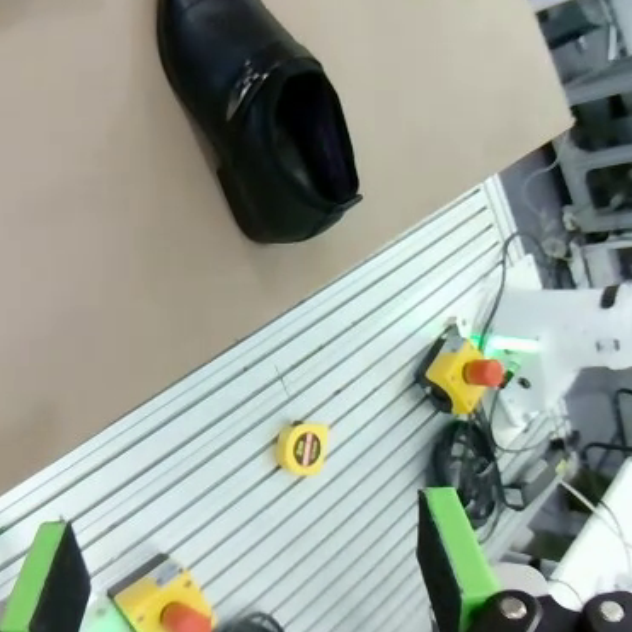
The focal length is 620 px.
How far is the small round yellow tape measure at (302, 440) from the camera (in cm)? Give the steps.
True span ≈ 5.8 cm
Edge pixels: (299, 473), (304, 423)
Span in the image = √((304 − 299)² + (473 − 423)²) = 50 px
Depth = focal length × true span ÷ span in the image = 620 × 5.8 ÷ 50 = 71.9 cm
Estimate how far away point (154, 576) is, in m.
0.576
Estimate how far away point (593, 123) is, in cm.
244.8
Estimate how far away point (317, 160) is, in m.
0.458
